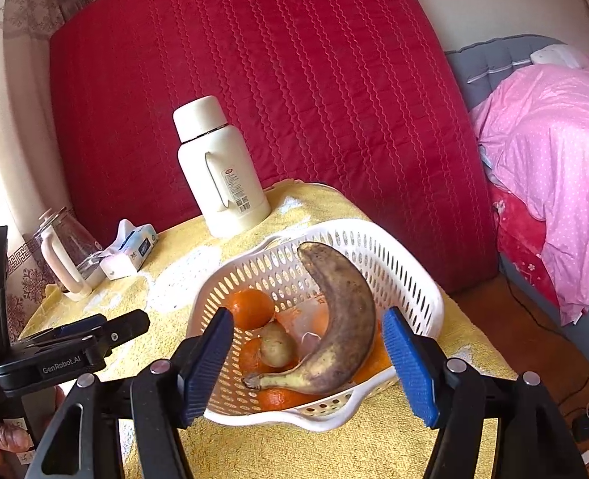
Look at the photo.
Input: nearer the camera? pixel (400, 328) or pixel (114, 342)
Return JSON.
Output: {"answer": "pixel (400, 328)"}
Input: nearer the camera? pixel (419, 239) or pixel (438, 382)
Return JSON.
Output: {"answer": "pixel (438, 382)"}
Input: nearer the camera? pixel (423, 102) or pixel (255, 463)
Return JSON.
Output: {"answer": "pixel (255, 463)"}
Input: For the log: distance between pixel (400, 328) and pixel (114, 342)? I need it in millimetres. Return JSON.
Output: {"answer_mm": 171}
Input: distance camera pixel (107, 133)
I need it in millimetres. Return JSON.
Output: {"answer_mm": 896}
Input: What's the spatial distance between pixel (423, 102) and pixel (107, 133)? I need it in millimetres. Return JSON.
Output: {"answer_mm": 1280}
